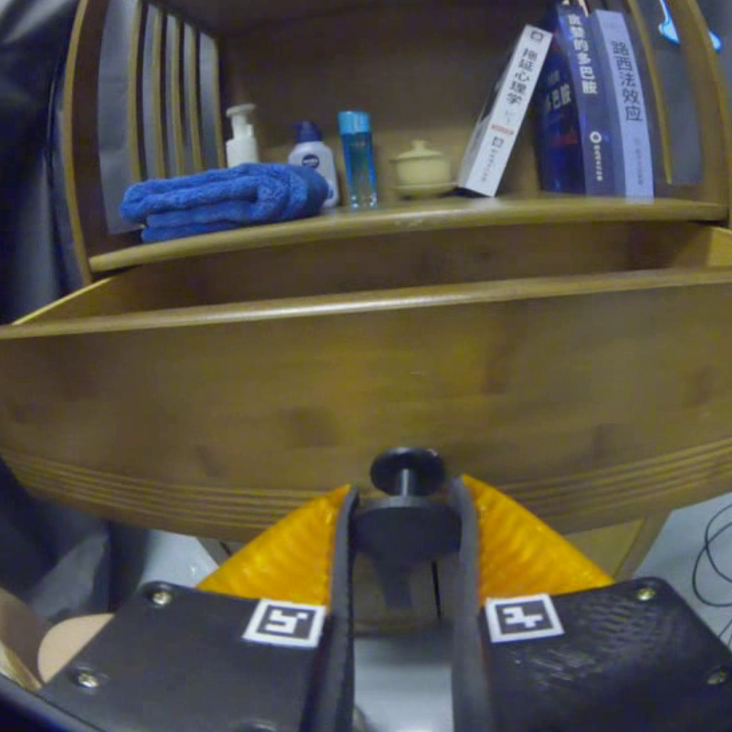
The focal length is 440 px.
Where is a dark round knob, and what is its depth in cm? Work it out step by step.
Position in the image: (408, 464)
Edges: (370, 472), (444, 472)
Span in the image = 444 - 370 = 74 px
Real span ≈ 2.6 cm
Depth = focal length * real span / span in the image = 440 * 2.6 / 74 = 15.5 cm
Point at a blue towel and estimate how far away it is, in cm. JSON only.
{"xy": [254, 194], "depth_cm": 34.1}
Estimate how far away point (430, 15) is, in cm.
51.3
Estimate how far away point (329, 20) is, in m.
0.518
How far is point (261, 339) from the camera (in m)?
0.143
